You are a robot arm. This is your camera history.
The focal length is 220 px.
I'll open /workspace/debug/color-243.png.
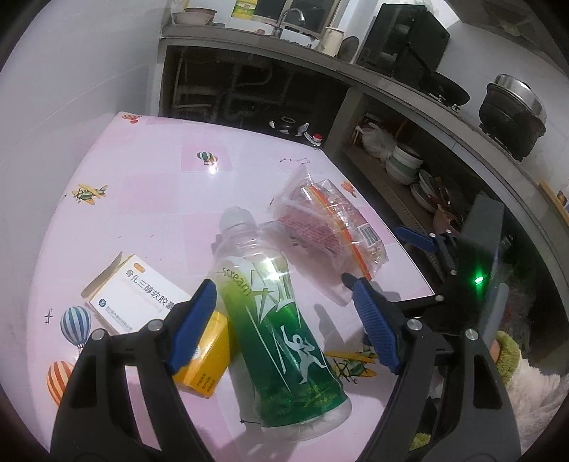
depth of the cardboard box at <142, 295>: approximately 15.0 cm
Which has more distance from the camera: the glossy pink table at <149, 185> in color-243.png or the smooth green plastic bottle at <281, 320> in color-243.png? the glossy pink table
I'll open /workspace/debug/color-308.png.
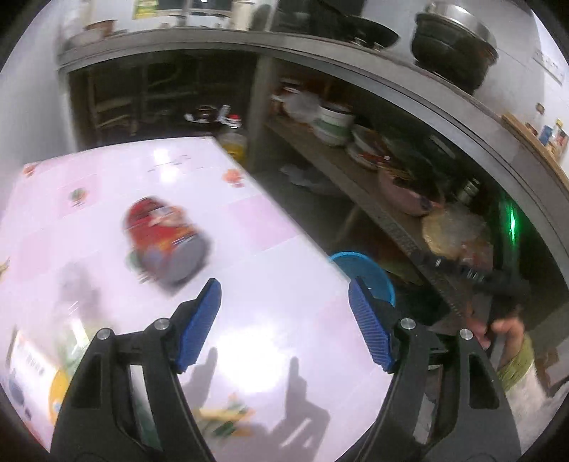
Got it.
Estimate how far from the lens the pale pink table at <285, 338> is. approximately 20.5 cm
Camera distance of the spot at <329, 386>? approximately 17.3 cm
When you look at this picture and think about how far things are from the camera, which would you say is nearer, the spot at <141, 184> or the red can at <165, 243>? the red can at <165, 243>
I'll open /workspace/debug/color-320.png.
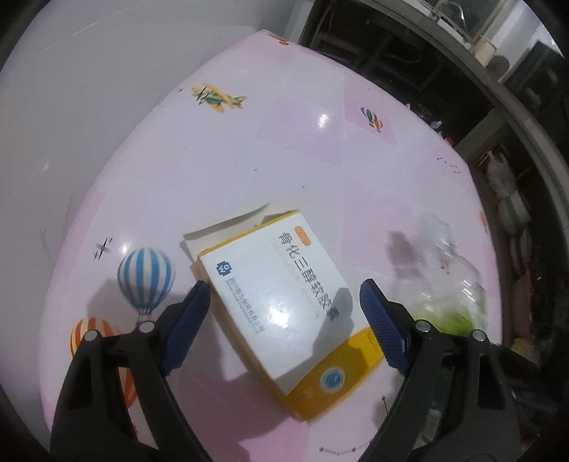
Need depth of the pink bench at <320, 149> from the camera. approximately 20.8 cm
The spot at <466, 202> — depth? approximately 28.8 cm
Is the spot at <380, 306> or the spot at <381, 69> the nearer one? the spot at <380, 306>
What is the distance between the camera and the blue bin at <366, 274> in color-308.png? approximately 68.8 cm
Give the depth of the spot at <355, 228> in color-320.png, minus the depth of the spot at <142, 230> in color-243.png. -4.7 cm
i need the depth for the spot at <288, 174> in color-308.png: approximately 124.7 cm
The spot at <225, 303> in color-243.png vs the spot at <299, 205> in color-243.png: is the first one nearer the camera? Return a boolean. true
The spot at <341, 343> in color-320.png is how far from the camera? approximately 10.6 cm
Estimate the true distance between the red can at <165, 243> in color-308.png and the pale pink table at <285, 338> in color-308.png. approximately 15.0 cm
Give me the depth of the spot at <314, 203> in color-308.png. approximately 113.8 cm
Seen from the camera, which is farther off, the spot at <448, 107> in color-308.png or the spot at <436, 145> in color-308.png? the spot at <436, 145> in color-308.png
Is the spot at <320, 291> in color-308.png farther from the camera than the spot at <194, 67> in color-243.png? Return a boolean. false
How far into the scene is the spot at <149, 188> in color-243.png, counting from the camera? approximately 27.7 cm
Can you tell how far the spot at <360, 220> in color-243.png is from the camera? approximately 24.6 cm
